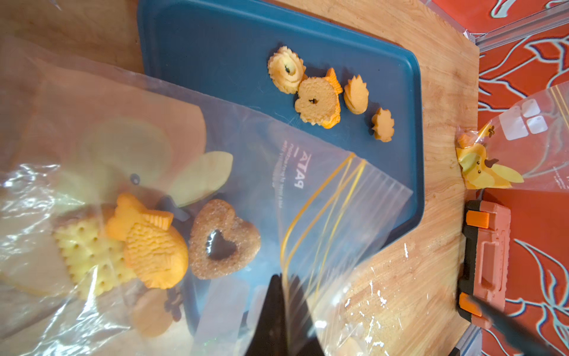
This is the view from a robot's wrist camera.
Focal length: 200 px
> Would the bag near 105,131 need to be nudged right or left to be horizontally centred in the image?
1) right
2) left
1
> Is the heart cookie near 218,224 more than 0.07 m in width?
1) No
2) Yes
1
> For the heart cookie, the stationary target, which direction must the bag near 105,131 be moved horizontally in the image?
1) right
2) left
1
> To get to the heart cookie, what vertical direction in the photo does the bag near 105,131 need to move in?
1) up
2) down
2
> If the robot picked up the blue tray near 208,43, which way would it have to carry it in the image to reach the bag near 105,131, down or up?
1) down
2) up
1
> In the photo, does the blue tray near 208,43 lie right or left of the bag near 105,131?
1) left
2) right
2
